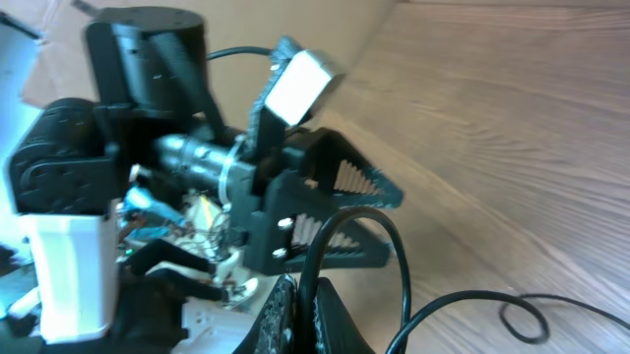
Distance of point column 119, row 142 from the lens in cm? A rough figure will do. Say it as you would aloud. twenty-two centimetres
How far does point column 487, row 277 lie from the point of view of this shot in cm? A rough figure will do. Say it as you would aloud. fifty centimetres
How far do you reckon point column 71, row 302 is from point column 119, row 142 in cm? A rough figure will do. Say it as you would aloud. eighteen centimetres
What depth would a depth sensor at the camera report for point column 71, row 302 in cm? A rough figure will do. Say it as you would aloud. twenty-nine centimetres
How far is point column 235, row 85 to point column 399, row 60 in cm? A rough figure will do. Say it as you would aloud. forty-five centimetres
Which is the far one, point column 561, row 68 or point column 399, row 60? point column 399, row 60
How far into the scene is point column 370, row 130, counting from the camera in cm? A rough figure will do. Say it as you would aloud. eighty-two centimetres
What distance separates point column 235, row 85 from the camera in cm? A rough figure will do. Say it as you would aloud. eighty-seven centimetres
